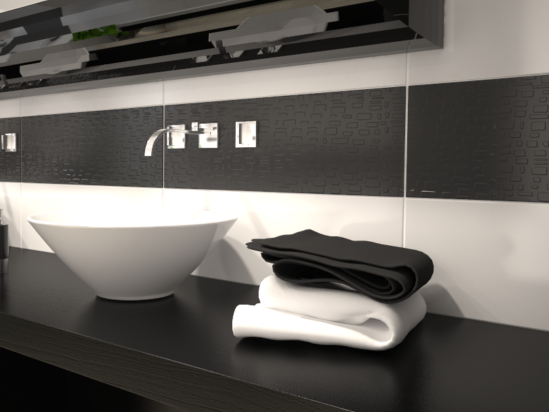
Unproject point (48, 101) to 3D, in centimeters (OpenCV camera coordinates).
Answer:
(-91, -42, 236)

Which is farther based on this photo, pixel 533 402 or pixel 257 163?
pixel 257 163

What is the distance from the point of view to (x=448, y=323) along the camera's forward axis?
1.38 meters

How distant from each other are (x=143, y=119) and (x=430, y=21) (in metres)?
1.06

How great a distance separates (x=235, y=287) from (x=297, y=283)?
0.53 metres

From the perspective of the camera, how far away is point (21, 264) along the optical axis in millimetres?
2097

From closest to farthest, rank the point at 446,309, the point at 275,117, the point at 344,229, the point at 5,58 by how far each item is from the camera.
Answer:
1. the point at 446,309
2. the point at 344,229
3. the point at 275,117
4. the point at 5,58

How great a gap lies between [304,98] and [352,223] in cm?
37

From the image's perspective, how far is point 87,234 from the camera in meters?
1.37

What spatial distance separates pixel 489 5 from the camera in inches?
54.0

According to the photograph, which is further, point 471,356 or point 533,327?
point 533,327

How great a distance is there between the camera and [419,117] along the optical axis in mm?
1478

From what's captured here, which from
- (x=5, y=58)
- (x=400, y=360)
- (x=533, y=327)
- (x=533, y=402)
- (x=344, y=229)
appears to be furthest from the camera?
(x=5, y=58)

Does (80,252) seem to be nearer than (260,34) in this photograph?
Yes

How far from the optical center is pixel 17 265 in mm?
2083

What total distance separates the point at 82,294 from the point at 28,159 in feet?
3.51

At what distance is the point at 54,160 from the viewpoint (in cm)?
235

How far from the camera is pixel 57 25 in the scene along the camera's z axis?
1.90 meters

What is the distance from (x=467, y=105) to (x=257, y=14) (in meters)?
0.55

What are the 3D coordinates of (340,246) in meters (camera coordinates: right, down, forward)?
(0.15, 0.09, 1.34)

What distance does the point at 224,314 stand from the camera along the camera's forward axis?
1427 millimetres

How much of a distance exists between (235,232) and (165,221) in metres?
0.23

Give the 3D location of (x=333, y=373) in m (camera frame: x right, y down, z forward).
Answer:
(0.10, 0.28, 1.03)
